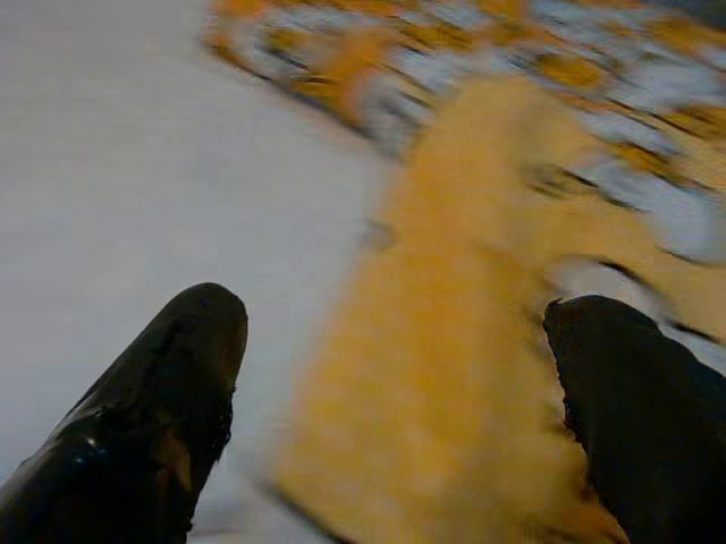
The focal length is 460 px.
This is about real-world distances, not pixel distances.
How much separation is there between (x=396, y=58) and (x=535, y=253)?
0.963 feet

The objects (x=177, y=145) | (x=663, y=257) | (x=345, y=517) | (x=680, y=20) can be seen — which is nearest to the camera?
(x=345, y=517)

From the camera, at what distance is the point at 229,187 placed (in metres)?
0.439

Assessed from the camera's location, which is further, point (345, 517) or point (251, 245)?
point (251, 245)

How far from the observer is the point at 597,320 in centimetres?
8.7

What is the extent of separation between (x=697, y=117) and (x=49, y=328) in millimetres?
695

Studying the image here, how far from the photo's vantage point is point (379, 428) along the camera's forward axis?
0.261 m

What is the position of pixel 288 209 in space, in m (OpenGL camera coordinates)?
(-0.068, 0.054, -0.418)

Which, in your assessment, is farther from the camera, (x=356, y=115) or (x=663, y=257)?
(x=356, y=115)

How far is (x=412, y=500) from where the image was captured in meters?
0.240

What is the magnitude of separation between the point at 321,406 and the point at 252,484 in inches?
2.33

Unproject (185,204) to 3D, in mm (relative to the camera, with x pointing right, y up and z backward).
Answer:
(-162, 59, -419)

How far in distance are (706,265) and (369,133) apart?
326 millimetres

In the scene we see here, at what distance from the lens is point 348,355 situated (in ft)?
0.969

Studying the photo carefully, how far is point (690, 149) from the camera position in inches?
19.14

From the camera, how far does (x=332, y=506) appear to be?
9.83 inches

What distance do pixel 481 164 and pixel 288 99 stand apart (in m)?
0.316

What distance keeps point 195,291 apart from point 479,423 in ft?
0.652

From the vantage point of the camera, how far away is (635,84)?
24.72 inches

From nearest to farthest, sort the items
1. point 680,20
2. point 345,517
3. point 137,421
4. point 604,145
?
1. point 137,421
2. point 345,517
3. point 604,145
4. point 680,20

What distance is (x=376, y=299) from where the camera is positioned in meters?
0.320

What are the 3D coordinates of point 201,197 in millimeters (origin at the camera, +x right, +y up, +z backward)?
(-150, 66, -426)

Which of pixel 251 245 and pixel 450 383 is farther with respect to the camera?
pixel 251 245
